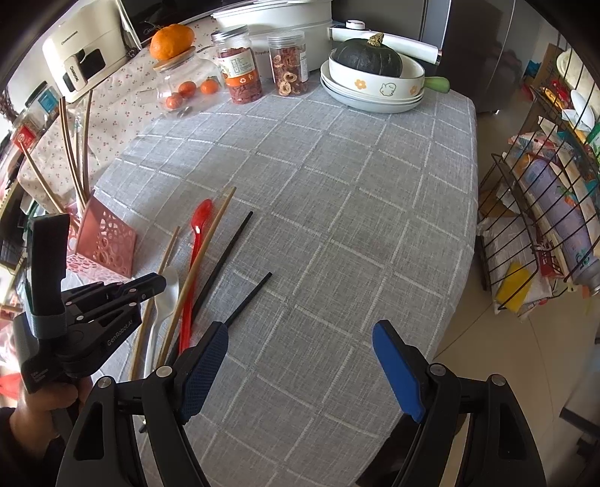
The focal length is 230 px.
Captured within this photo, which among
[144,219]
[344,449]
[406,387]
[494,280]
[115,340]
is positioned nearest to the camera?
[406,387]

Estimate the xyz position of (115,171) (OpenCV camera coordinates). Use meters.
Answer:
(-0.355, -0.177, 0.306)

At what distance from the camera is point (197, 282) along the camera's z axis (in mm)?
222

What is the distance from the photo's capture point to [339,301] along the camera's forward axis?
20.4 centimetres

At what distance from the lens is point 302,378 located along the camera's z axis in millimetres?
184

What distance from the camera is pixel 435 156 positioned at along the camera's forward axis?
249 mm

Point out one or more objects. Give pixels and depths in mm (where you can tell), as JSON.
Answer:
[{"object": "glass container", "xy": [184, 90]}, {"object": "dark green squash", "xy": [368, 56]}, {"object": "black wire rack", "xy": [525, 232]}, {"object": "grey checked tablecloth", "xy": [356, 225], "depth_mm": 228}]

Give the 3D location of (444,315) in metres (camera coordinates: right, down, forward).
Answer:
(0.139, 0.051, 0.189)

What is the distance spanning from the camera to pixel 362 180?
0.244 meters

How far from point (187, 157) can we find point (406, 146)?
0.310 meters

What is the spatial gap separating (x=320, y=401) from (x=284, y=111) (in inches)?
14.90

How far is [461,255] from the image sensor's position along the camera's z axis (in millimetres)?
206

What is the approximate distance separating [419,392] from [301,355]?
0.141 m

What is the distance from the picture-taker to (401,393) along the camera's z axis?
7.2 cm

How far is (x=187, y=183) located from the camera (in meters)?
0.267

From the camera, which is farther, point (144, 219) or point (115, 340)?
point (144, 219)

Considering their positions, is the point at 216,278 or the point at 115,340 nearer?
the point at 115,340

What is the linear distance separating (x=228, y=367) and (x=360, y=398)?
0.402 feet
